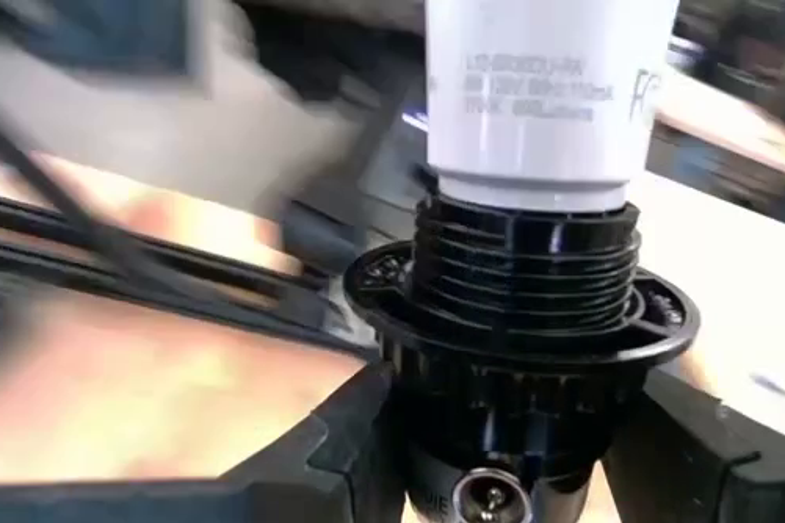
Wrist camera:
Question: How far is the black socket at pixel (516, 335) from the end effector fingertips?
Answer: Approximately 0.037 metres.

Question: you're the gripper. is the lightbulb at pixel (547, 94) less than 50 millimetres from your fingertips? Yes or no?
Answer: no

